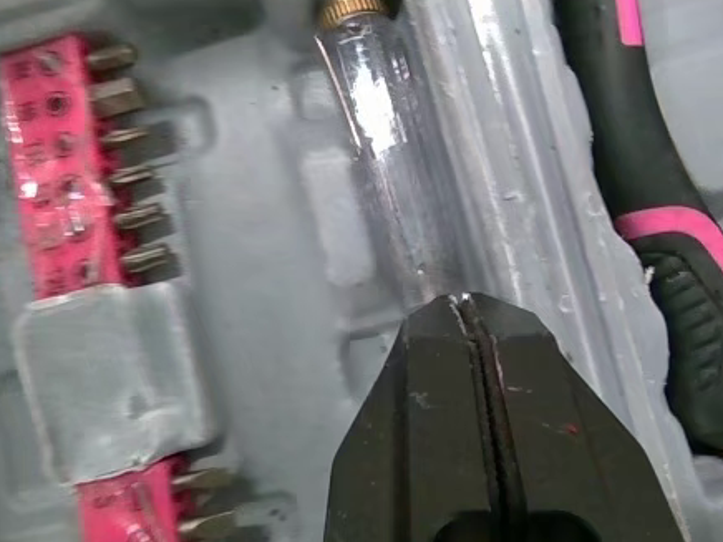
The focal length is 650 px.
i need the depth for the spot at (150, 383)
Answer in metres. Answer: Maybe 0.113m.
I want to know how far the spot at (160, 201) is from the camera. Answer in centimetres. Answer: The camera is 12.1cm from the spot at (160, 201).
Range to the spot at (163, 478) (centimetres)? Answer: Roughly 11.1cm from the viewpoint.
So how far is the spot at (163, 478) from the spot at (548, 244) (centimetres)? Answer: Around 7.5cm, point to point.
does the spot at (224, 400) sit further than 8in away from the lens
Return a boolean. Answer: false
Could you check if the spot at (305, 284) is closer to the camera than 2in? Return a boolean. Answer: false
